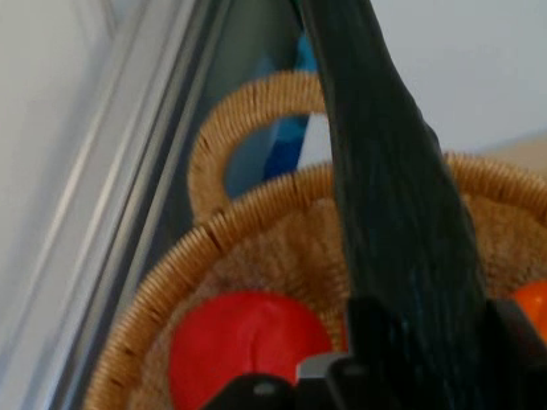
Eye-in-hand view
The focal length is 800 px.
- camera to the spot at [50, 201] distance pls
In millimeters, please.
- Depth: 559 mm.
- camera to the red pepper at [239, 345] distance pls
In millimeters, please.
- Depth: 384 mm.
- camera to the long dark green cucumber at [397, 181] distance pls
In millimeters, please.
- Depth: 179 mm.
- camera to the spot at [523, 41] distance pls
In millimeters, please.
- Depth: 505 mm.
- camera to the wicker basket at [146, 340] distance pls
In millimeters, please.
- Depth: 420 mm.
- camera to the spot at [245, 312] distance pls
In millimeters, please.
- Depth: 393 mm.
